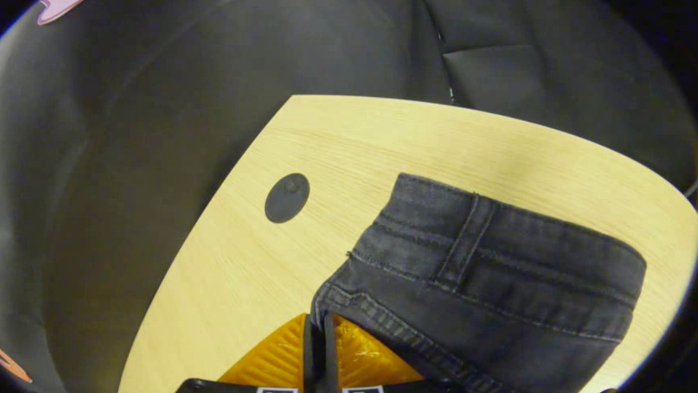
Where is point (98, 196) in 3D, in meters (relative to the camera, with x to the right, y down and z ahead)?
(-0.256, -0.007, 0.171)

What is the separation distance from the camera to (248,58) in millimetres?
240

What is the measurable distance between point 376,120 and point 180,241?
0.278 m

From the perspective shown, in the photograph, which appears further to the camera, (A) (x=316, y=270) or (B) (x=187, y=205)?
(B) (x=187, y=205)

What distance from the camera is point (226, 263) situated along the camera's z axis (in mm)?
224

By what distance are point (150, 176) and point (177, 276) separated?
145mm

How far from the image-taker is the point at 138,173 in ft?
0.667

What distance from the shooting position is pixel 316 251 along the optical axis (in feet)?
0.596

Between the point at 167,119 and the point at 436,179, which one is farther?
the point at 167,119

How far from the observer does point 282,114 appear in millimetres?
309

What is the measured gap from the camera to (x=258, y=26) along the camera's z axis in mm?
226

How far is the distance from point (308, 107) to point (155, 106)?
175 millimetres

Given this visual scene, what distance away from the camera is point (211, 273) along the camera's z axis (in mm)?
227

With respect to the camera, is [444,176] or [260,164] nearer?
[444,176]

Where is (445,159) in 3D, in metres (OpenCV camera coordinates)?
(0.067, -0.030, 0.169)

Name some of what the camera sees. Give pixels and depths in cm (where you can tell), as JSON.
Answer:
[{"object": "waist", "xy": [492, 253]}, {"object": "booth wall", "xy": [251, 46], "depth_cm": 23.4}]

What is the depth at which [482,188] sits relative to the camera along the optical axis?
0.477ft
